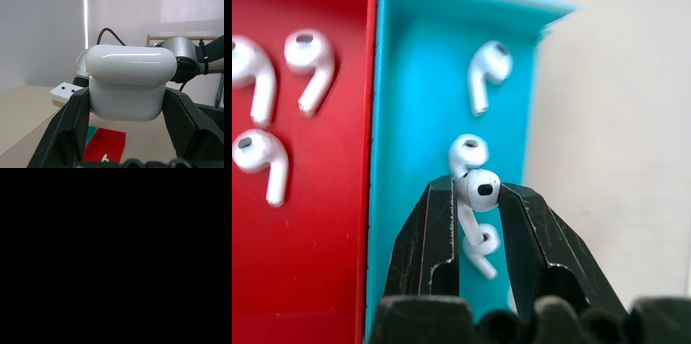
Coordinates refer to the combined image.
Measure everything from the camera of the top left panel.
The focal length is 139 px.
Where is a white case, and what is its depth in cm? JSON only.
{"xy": [130, 82], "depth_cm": 7.9}
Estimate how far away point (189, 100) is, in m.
0.072
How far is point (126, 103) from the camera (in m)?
0.089
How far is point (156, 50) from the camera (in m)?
0.077
